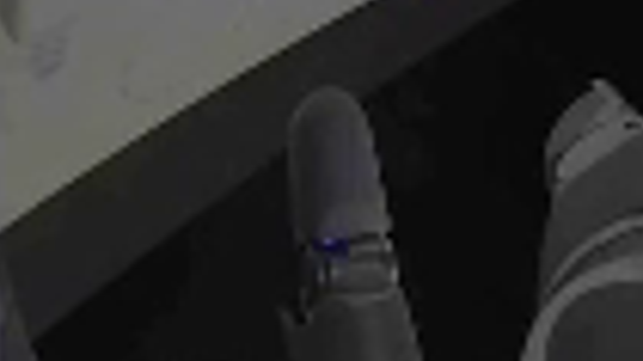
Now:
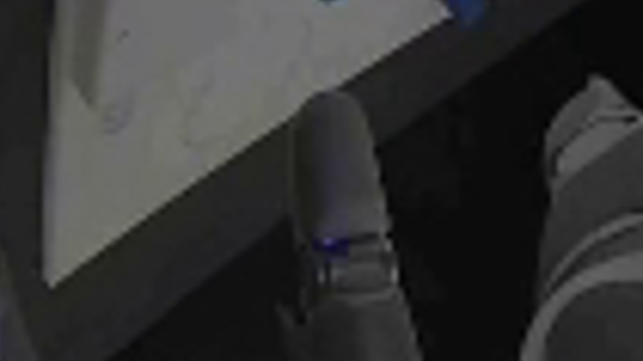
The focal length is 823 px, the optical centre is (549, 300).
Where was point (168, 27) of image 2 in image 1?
out of view
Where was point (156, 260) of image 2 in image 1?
[99, 220]
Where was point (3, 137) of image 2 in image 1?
out of view
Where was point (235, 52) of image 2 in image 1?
out of view
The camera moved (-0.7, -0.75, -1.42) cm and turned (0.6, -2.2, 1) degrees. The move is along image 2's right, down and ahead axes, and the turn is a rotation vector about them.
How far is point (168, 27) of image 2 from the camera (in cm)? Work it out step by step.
In image 1: out of view, so can't triangulate
Estimated depth ≈ 20.9 cm
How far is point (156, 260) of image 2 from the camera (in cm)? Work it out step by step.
In image 1: (99, 220)
Lens distortion: too large to triangulate
Estimated depth ≈ 38.6 cm
